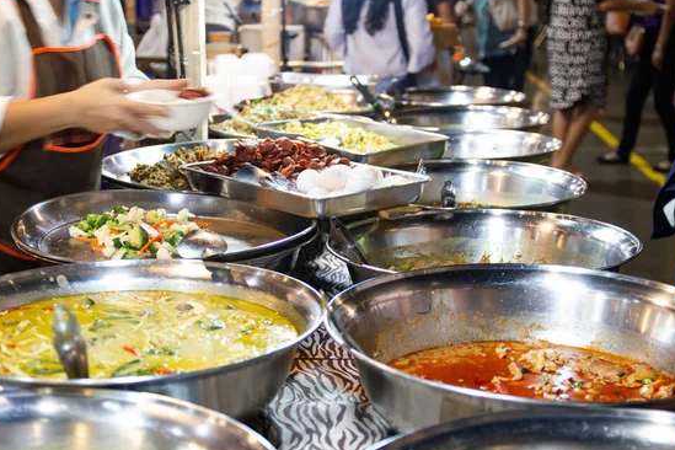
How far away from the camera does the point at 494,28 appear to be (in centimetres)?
750

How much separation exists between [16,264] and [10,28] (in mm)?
640

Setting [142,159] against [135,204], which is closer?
[135,204]

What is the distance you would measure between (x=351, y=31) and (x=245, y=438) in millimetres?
4928

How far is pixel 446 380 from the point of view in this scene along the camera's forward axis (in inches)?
55.3

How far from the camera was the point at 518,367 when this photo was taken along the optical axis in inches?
57.7

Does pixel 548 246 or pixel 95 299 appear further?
pixel 548 246

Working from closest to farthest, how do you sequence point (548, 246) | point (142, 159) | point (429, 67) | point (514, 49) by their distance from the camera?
1. point (548, 246)
2. point (142, 159)
3. point (429, 67)
4. point (514, 49)

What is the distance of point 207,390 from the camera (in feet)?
3.56

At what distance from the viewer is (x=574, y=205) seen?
536 centimetres

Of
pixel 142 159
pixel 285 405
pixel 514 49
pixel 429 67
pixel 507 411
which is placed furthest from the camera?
pixel 514 49

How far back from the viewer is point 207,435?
0.93 metres

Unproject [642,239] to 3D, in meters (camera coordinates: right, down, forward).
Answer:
(2.09, 0.10, 5.48)

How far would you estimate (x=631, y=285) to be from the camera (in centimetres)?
149

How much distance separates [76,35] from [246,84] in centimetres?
212

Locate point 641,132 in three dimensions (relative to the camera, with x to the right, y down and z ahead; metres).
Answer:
(3.48, -1.06, 9.16)

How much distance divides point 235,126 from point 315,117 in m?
0.36

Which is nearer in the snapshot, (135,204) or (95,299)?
(95,299)

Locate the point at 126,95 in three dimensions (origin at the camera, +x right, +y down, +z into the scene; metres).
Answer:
(-0.54, -0.33, 2.04)

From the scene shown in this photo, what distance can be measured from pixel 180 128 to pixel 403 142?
4.31ft

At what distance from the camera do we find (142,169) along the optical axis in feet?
8.54

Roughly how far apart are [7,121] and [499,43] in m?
6.26

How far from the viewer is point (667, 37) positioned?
22.2 feet
